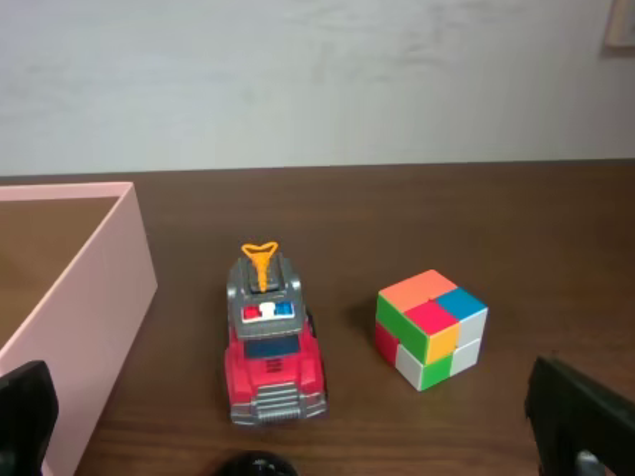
A person faces the camera. To push the red toy truck at pixel <273, 354> toward the coloured cube at pixel <432, 329>, which way should they slide it, their left or right?
A: right B: left
B

In the camera image, the coloured cube at pixel <432, 329> is present on which side of the red toy truck at pixel <273, 354>: right or left?
A: left B: right
B

